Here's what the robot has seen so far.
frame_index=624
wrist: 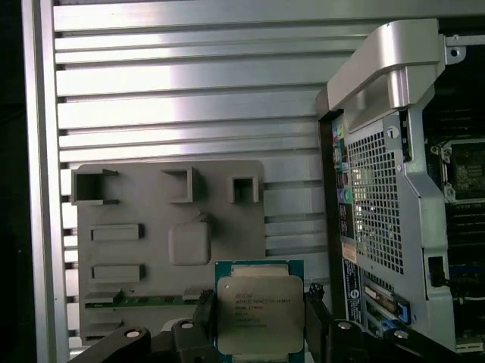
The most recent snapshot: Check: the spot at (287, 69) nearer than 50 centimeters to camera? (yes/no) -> yes
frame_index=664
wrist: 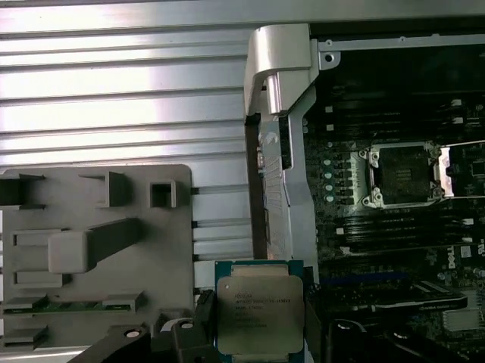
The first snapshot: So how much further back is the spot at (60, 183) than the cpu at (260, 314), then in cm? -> 21.0 centimeters
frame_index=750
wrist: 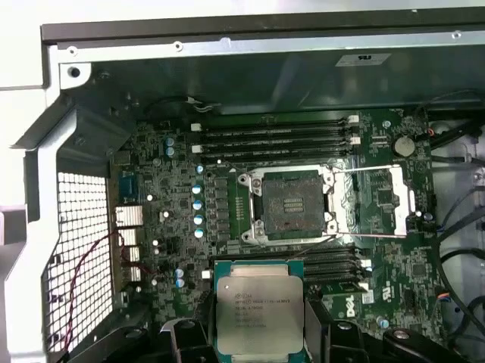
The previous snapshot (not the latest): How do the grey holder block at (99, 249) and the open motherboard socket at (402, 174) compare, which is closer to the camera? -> the grey holder block
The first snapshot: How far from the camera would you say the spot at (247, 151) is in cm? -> 36.3 centimeters
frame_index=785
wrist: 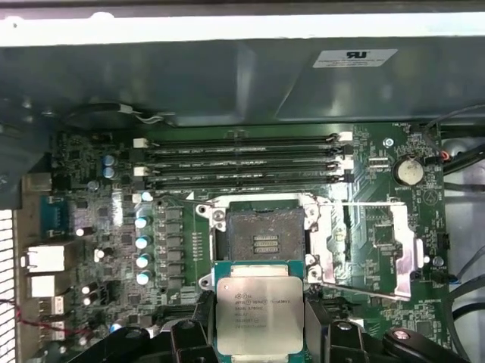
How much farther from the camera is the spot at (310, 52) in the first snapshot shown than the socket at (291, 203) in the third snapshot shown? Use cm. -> 7.6 centimeters
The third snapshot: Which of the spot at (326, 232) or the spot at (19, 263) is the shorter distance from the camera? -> the spot at (19, 263)
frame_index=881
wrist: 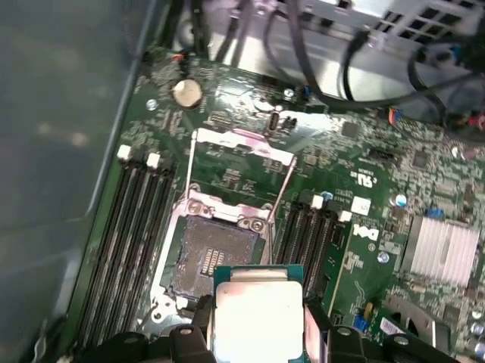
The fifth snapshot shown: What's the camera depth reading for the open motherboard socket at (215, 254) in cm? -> 21.6 centimeters
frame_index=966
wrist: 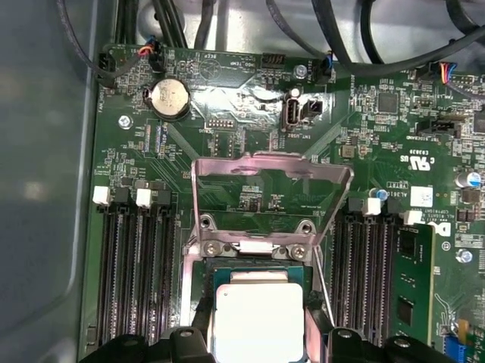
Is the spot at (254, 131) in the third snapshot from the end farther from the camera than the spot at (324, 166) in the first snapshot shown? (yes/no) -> no
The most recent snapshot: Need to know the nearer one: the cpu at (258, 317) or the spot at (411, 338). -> the spot at (411, 338)
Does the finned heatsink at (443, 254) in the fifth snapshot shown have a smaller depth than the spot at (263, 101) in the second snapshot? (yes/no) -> yes
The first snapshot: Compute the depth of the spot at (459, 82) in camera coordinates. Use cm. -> 31.2 centimeters
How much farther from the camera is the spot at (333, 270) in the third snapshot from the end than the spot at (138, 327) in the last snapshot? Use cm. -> 6.7 centimeters
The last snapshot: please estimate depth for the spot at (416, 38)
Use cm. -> 18.8 centimeters
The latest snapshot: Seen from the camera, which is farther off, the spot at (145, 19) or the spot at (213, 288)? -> the spot at (145, 19)
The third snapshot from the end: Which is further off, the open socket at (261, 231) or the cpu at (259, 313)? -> the open socket
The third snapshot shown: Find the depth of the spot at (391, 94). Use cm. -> 26.2 centimeters
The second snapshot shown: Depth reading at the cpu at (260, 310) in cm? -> 14.7 centimeters
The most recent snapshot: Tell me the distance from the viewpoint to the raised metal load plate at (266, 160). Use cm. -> 16.7 centimeters
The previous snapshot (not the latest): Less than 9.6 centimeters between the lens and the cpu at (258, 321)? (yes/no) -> no
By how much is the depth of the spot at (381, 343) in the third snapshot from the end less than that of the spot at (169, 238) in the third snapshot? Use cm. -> 18.0 centimeters
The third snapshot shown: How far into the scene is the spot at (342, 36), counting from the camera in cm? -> 14.6 centimeters
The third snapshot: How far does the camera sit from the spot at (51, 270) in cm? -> 16.0 centimeters
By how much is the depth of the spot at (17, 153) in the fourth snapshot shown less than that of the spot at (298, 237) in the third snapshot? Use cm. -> 13.1 centimeters
